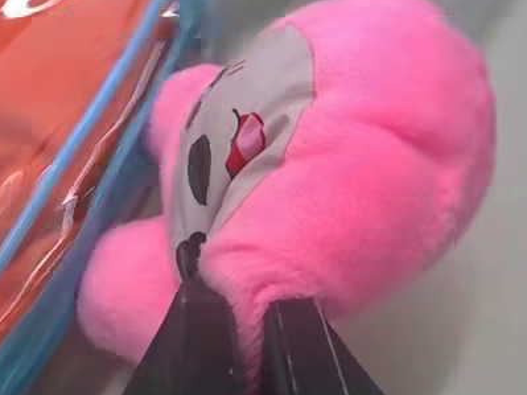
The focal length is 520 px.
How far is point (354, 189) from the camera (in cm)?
8.5
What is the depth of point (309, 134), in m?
0.091
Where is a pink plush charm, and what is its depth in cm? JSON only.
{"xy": [328, 160], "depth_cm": 8.8}
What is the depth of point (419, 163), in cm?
9.0
